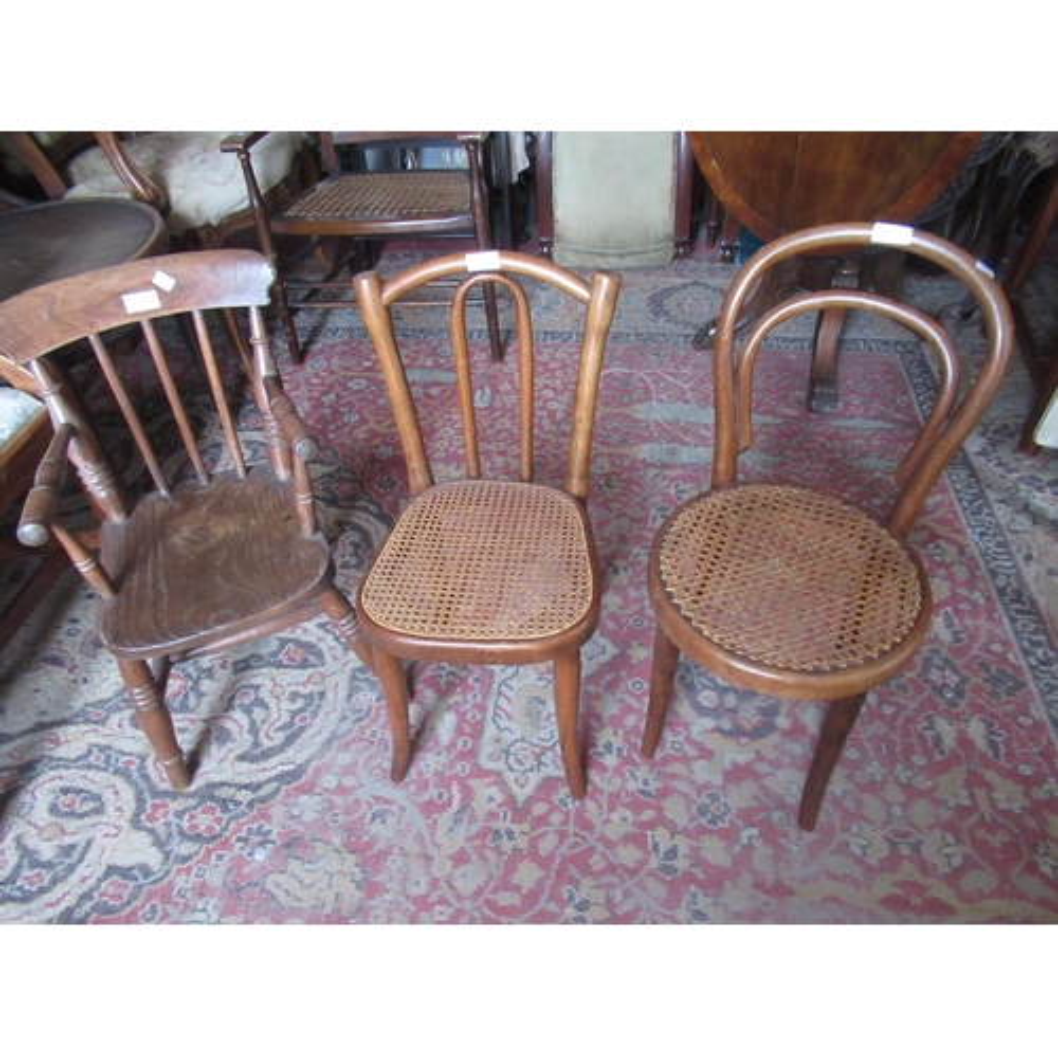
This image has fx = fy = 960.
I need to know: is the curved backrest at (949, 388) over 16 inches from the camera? Yes
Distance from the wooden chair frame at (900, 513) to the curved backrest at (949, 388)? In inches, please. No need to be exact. 6 inches
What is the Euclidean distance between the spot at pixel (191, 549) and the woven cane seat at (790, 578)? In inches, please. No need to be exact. 27 inches
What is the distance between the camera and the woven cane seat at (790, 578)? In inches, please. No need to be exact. 39 inches
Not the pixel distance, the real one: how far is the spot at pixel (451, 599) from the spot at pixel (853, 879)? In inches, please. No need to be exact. 22 inches
